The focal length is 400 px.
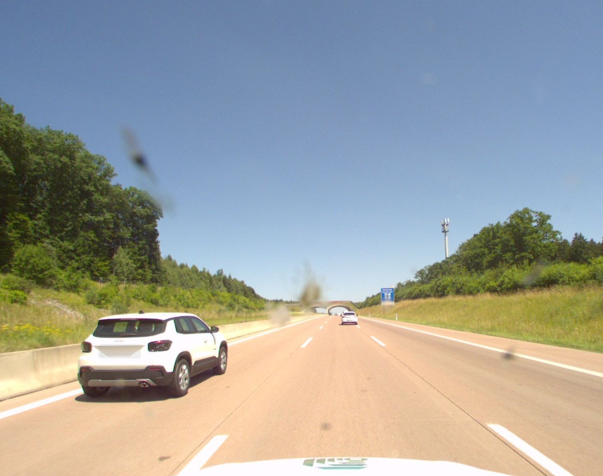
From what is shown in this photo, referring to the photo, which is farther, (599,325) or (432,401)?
(599,325)

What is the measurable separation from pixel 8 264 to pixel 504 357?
7511 cm

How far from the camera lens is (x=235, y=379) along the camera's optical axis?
871cm

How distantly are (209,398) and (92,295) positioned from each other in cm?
6077

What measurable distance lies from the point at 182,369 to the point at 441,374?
568cm

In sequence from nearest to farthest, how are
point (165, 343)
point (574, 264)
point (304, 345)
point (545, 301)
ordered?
point (165, 343)
point (304, 345)
point (545, 301)
point (574, 264)

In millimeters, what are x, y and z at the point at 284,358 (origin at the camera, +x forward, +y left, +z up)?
(12370, 507, -3829)

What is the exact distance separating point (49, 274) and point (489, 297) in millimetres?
57471

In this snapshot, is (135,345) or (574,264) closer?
(135,345)

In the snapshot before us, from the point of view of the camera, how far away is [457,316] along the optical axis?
39748 mm

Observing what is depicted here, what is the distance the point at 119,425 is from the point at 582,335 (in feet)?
66.6

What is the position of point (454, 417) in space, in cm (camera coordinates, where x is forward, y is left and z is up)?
(507, -213, -244)

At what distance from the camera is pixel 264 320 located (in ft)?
114

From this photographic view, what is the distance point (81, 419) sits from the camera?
5.66 m

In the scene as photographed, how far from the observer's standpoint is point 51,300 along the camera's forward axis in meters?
54.3

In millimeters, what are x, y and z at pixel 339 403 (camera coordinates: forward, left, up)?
(6046, -632, -2630)

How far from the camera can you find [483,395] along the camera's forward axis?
6422 millimetres

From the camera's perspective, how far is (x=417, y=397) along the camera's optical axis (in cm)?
634

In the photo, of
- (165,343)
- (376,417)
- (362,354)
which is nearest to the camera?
(376,417)

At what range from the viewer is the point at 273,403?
6251mm

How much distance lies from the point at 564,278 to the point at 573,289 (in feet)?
27.3

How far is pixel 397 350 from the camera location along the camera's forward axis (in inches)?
566

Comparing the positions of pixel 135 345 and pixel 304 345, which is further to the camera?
pixel 304 345
